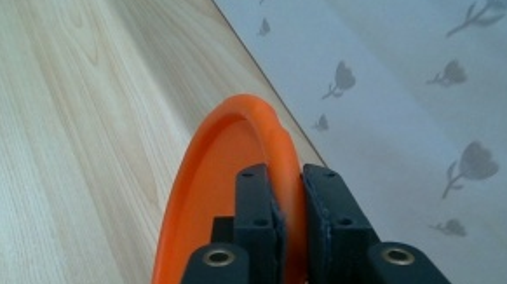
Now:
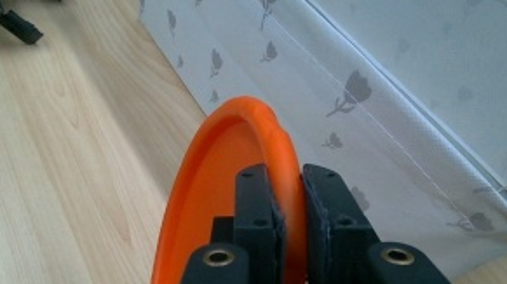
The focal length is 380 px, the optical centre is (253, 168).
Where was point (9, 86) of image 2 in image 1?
[17, 13]
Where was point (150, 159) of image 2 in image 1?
[183, 105]
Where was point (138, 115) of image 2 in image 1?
[169, 52]
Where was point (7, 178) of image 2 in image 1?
[13, 122]
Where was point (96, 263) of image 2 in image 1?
[116, 229]
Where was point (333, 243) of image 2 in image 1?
on the gripper
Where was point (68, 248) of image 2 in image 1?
[83, 209]
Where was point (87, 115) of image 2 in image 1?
[109, 50]
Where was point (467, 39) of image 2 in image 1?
out of view
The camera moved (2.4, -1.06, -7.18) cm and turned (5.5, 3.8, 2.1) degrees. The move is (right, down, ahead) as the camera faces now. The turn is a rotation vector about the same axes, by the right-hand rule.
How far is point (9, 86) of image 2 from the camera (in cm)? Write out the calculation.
In image 1: (17, 13)
Lens distortion: small
Corrected for the turn = (17, 13) rotated by (-5.5, -3.8, -2.1) degrees = (-16, 57)
Parallax in y = 57 - 86 = -29 px
Pixels from centre = 57 - 168 = -111 px
Depth = (focal length × move down - pixels from centre × move ahead) / parallax = (380 × (-1.06) - (-111) × (-7.18)) / (-29) = (-402.8 - 796.98) / (-29) = -1199.78 / (-29) = 41.4 cm
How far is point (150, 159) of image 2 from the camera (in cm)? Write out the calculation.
In image 1: (183, 105)
Lens distortion: small
Corrected for the turn = (183, 105) rotated by (-5.5, -3.8, -2.1) degrees = (156, 144)
Parallax in y = 144 - 159 = -15 px
Pixels from centre = 144 - 168 = -24 px
Depth = (focal length × move down - pixels from centre × move ahead) / parallax = (380 × (-1.06) - (-24) × (-7.18)) / (-15) = (-402.8 - 172.32) / (-15) = -575.12 / (-15) = 38.3 cm
